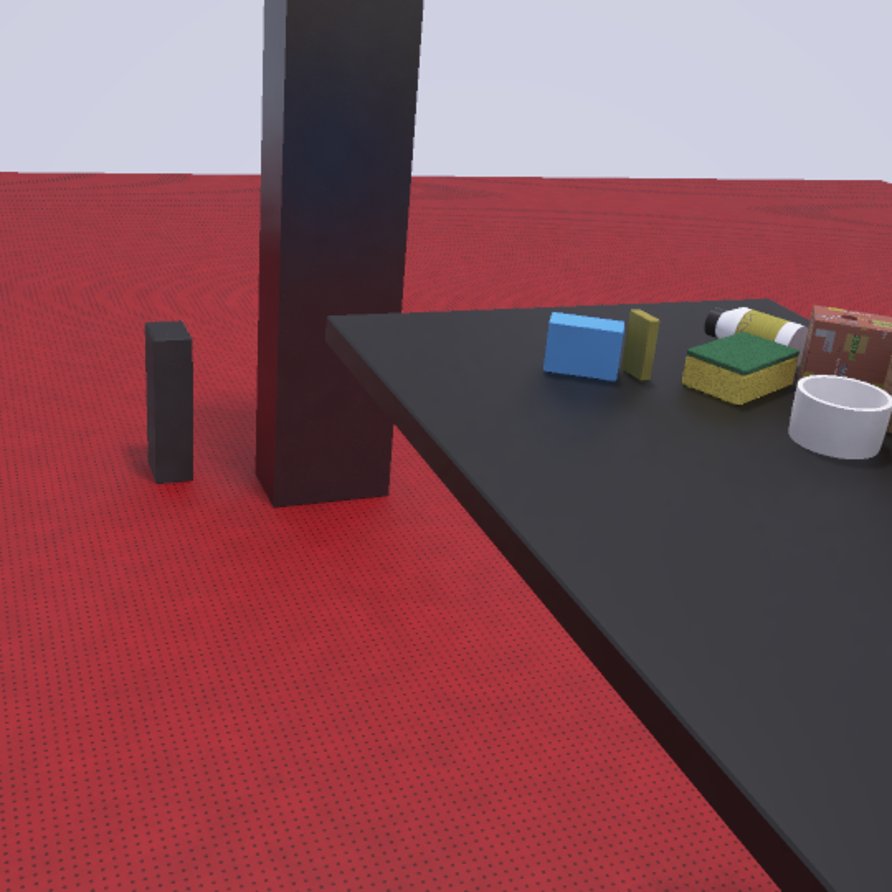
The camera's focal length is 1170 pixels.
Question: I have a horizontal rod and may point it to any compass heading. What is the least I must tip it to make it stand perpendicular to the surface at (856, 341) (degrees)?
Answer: 0°

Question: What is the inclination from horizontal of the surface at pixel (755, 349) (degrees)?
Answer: 0°

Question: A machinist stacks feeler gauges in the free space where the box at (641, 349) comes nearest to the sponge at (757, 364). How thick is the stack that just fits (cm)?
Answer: 3.0 cm

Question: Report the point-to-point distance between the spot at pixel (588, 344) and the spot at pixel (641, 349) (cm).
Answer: 5.2 cm

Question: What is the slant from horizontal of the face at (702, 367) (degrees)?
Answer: 89°

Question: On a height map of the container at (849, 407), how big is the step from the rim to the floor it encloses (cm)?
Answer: 4.3 cm

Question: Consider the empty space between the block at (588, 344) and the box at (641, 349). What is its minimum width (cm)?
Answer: 0.5 cm

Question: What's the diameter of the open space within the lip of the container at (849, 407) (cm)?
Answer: 7.2 cm

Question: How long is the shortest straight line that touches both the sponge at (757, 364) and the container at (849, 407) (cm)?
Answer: 5.2 cm

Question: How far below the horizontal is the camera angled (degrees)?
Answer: 24°

